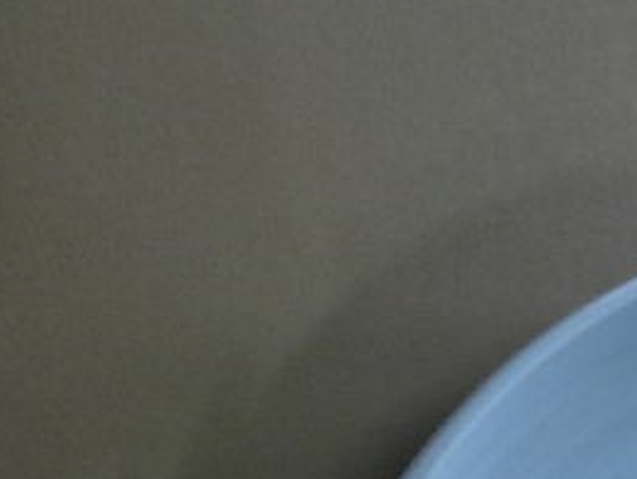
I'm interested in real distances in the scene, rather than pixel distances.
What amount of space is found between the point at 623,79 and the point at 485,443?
75mm

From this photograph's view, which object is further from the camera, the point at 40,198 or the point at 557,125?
the point at 557,125

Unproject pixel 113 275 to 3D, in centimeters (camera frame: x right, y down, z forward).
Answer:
(-3.1, 0.6, 17.9)

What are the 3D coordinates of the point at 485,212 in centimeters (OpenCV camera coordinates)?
(2.9, -0.5, 19.9)

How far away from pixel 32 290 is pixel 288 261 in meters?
0.040

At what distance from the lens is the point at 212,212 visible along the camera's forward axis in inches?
7.24

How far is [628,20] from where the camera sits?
0.207m

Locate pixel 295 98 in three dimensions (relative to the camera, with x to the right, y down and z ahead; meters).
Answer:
(-0.003, -0.022, 0.188)

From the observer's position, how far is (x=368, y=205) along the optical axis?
0.192m

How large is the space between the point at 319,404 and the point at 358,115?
0.159 feet

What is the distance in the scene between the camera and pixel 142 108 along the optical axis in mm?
180

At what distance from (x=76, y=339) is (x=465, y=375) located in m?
0.066

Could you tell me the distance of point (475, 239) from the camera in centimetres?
19.8

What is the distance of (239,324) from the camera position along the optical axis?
0.607ft

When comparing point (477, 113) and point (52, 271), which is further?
point (477, 113)

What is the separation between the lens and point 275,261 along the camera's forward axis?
18.7 centimetres

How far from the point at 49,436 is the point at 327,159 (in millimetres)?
62

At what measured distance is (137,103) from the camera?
0.592 feet

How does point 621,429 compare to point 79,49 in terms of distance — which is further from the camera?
point 621,429

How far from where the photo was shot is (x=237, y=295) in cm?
18.5

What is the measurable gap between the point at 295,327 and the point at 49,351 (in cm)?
3.9
